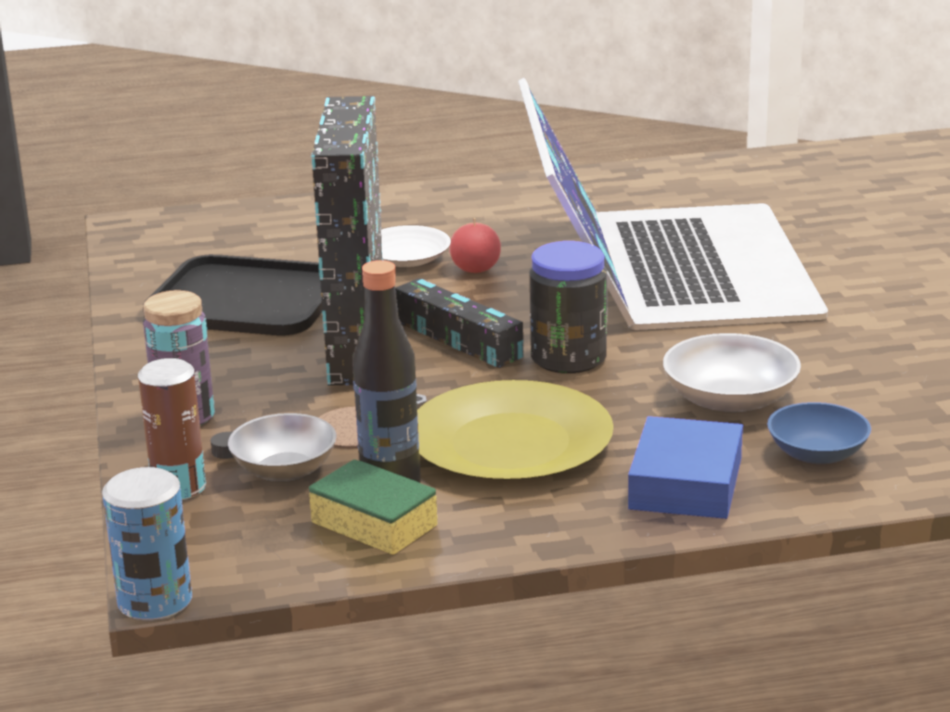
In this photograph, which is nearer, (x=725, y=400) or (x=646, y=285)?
(x=725, y=400)

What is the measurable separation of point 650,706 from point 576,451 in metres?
1.137

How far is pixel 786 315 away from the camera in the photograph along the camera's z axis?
2152mm

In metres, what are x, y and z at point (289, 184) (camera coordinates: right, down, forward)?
(-0.492, -0.455, 4.993)

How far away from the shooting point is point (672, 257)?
90.72 inches

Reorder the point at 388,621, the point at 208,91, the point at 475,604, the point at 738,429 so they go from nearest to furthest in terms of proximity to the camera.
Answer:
the point at 475,604
the point at 738,429
the point at 388,621
the point at 208,91

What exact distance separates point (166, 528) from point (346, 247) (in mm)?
465

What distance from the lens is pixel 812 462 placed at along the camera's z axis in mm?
1847

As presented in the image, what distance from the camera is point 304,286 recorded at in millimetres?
2280

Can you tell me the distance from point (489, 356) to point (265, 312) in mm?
301

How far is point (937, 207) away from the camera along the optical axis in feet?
8.071

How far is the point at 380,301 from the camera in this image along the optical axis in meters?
1.753

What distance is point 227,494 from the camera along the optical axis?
1.842 metres

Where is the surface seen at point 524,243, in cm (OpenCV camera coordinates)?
(6.3, -14.4, 239.1)

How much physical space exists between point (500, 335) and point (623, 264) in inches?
11.54

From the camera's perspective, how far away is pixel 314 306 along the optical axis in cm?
220.1

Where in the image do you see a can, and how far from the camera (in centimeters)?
[147,543], 160.9 centimeters

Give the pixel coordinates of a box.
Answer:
(686, 467)

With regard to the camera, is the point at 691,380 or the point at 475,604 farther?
the point at 691,380
